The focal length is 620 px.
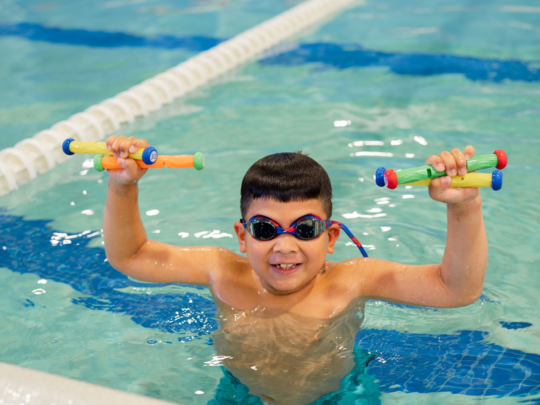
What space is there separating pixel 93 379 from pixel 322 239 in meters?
1.09

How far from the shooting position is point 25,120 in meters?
5.68

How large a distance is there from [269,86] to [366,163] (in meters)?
2.14

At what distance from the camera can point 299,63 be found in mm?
6904

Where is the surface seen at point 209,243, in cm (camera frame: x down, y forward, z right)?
(23, 347, -34)

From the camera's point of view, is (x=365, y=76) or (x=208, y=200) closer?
(x=208, y=200)

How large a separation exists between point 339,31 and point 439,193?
6895mm

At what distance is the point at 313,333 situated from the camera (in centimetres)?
243

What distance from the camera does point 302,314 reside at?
7.98 feet

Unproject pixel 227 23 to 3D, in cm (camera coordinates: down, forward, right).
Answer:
(-264, 915, -63)

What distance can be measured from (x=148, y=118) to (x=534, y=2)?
258 inches

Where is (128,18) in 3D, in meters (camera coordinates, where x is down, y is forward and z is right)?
(-2.86, 9.65, -2.20)

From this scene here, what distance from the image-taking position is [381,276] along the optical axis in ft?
7.72

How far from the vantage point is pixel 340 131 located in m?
4.91

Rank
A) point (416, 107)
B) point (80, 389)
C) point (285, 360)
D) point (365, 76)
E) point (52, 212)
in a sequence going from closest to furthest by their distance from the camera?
point (80, 389) < point (285, 360) < point (52, 212) < point (416, 107) < point (365, 76)

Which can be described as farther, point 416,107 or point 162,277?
point 416,107

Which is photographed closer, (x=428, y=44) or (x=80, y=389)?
(x=80, y=389)

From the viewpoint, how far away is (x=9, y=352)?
264cm

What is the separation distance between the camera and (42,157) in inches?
179

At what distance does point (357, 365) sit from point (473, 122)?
3002 millimetres

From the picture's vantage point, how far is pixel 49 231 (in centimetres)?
366

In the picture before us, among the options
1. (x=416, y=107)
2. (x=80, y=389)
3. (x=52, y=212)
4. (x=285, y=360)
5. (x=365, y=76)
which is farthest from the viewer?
(x=365, y=76)

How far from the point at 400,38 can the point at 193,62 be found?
274 cm
